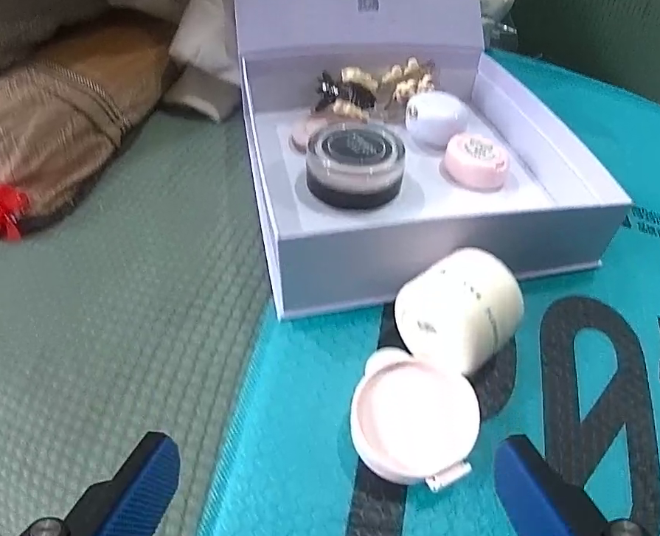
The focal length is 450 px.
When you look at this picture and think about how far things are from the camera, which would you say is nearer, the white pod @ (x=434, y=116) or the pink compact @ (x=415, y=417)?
That would be the pink compact.
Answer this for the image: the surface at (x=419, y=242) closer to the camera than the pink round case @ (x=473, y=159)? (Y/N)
Y.
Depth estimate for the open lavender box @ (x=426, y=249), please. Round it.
The depth is 22 centimeters.
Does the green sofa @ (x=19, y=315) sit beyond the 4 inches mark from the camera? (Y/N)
Y.
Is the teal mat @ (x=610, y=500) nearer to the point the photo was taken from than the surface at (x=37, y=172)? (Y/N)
Y.
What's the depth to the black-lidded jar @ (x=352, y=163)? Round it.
28 centimeters from the camera.
